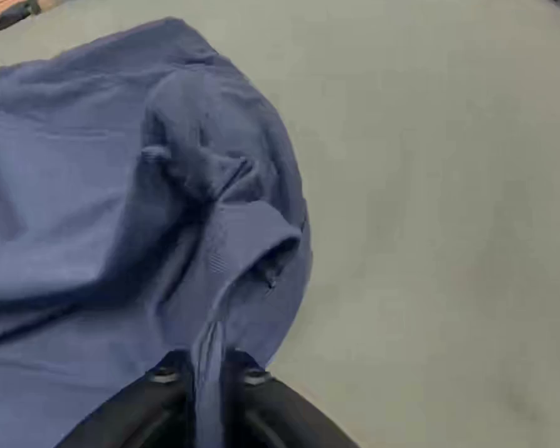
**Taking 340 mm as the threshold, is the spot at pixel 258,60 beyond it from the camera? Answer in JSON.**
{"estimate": false}

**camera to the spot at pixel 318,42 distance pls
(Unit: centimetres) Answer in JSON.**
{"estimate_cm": 27}

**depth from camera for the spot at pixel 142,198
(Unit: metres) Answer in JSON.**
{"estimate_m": 0.15}

